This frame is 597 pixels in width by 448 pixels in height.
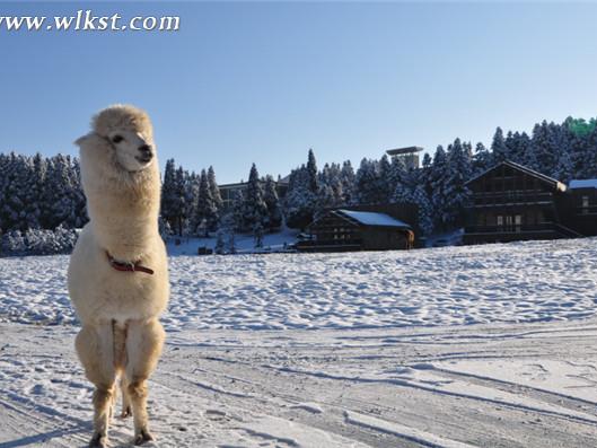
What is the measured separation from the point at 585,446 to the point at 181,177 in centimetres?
7781

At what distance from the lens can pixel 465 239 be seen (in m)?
47.2

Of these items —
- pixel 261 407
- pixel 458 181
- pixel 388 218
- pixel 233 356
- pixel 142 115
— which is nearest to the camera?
pixel 142 115

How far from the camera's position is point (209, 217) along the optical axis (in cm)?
7713

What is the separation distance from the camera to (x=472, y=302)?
11.6 meters

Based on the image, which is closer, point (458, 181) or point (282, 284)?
point (282, 284)

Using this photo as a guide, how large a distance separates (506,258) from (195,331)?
14565 millimetres

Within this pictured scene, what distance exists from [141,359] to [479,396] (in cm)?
317

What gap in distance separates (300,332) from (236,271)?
10.6 metres

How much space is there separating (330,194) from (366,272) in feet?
186

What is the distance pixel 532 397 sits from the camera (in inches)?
202

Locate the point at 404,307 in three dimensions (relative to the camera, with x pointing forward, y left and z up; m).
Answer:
(11.34, -2.23, -1.75)

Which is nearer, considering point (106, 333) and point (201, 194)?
point (106, 333)

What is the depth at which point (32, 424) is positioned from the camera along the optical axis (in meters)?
4.71

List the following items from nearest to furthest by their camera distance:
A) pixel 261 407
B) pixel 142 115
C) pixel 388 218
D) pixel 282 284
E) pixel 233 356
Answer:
pixel 142 115, pixel 261 407, pixel 233 356, pixel 282 284, pixel 388 218

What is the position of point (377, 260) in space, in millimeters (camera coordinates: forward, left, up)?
(22936, -3354, -1534)

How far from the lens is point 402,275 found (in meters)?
16.7

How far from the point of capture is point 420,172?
7622cm

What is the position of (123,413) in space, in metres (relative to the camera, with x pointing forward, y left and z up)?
(4.97, 1.60, -1.74)

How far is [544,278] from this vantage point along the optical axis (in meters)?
14.8

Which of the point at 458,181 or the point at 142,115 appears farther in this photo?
the point at 458,181

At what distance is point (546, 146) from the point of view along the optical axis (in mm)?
72764

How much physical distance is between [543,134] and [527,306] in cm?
7064
